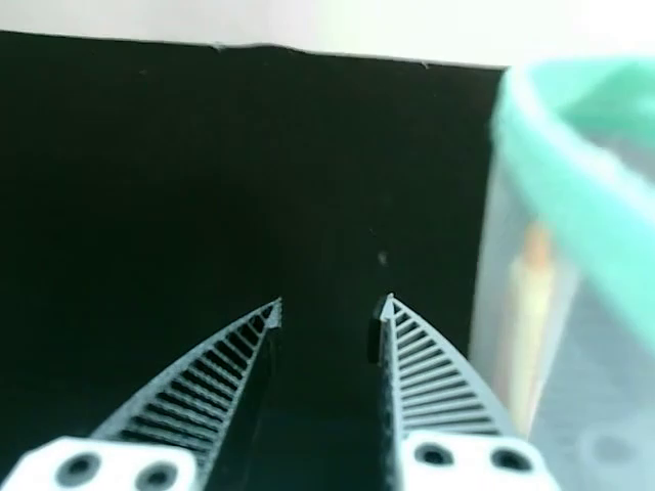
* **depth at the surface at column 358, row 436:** 0.24 m.
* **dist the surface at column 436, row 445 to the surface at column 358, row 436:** 0.17 m.
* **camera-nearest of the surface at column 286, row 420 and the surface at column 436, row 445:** The surface at column 436, row 445.
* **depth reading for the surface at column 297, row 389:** 0.25 m.
